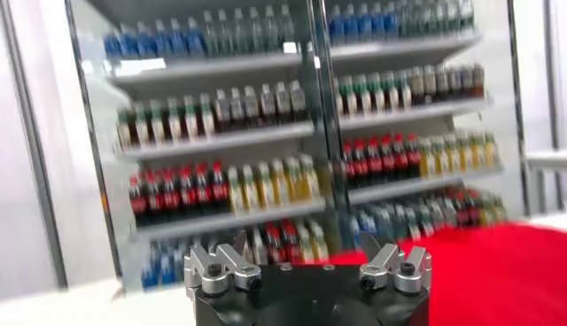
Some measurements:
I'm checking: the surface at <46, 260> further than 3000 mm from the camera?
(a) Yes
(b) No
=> b
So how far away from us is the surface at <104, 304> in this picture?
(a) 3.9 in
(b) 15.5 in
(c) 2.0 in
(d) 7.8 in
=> b
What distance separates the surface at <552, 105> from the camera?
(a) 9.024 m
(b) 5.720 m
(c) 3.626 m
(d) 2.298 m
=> d
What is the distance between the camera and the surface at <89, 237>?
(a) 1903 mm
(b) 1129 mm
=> a
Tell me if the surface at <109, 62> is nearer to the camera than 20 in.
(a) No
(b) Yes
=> a
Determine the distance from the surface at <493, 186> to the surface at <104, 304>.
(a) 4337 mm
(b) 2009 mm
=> b
